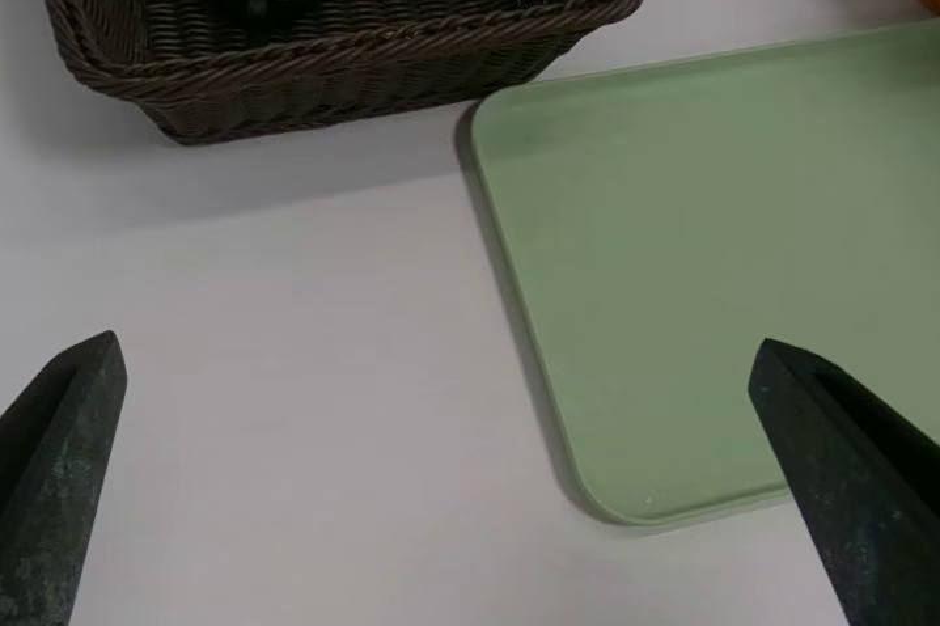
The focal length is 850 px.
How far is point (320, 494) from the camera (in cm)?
42.7
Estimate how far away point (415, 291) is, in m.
0.469
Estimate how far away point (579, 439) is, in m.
0.439
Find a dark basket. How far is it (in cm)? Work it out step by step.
Pixel: (407, 42)
Endpoints: (54, 28), (592, 28)
Span in pixels = 592 - 54 = 538 px
Real span ≈ 26.0 cm
Distance = focal length · real span / span in pixels = 850 · 26.0 / 538 = 41.1 cm
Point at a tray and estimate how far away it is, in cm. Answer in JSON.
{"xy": [855, 197], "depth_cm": 49.8}
